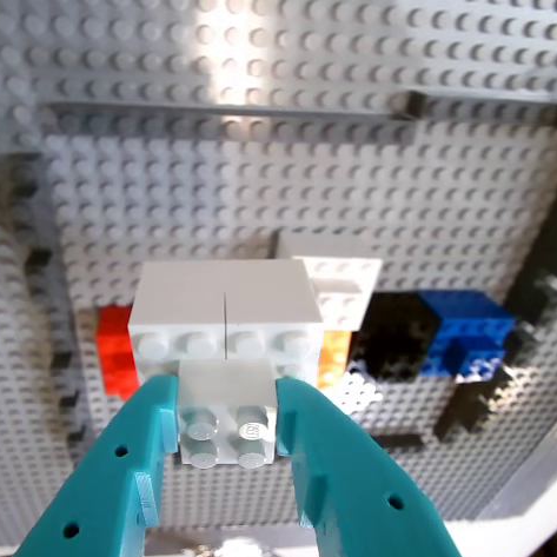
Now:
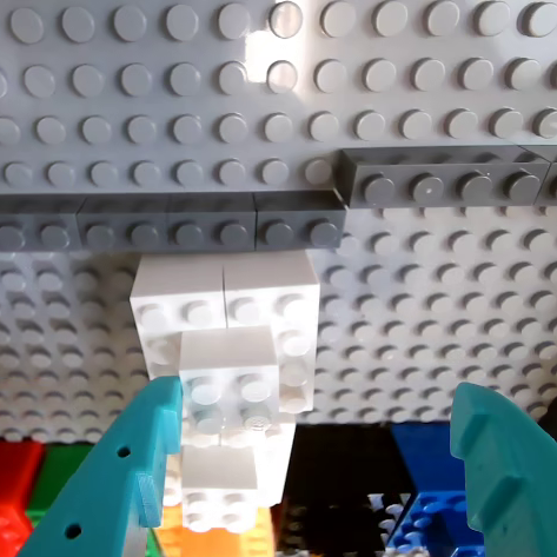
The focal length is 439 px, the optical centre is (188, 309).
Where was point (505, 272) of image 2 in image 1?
[492, 175]
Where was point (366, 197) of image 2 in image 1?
[430, 113]
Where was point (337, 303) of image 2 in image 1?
[397, 193]
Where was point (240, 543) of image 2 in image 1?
[330, 357]
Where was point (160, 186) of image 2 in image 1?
[312, 107]
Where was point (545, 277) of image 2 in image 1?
[513, 179]
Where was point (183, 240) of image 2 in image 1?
[330, 134]
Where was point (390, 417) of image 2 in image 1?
[417, 285]
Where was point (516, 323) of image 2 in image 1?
[496, 211]
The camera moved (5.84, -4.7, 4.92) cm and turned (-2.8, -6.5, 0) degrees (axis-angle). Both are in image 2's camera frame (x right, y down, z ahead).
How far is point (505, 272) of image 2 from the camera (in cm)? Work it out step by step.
Same point in image 1: (492, 175)
Lens distortion: too large to triangulate
Depth ≈ 9.3 cm
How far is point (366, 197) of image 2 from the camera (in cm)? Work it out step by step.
Same point in image 1: (430, 113)
Lens distortion: small
Corrected for the turn = (430, 113) rotated by (2.8, 6.5, 0) degrees = (507, 71)
Disparity in x = 507 - 366 = 141 px
Pixels from centre = 507 - 188 = 319 px
Depth = (focal length · move right - pixels from centre · move ahead) / disparity = (439 · 5.84 - 319 · 4.92) / 141 = (2563.76 - 1569.48) / 141 = 994.28 / 141 = 7.1 cm
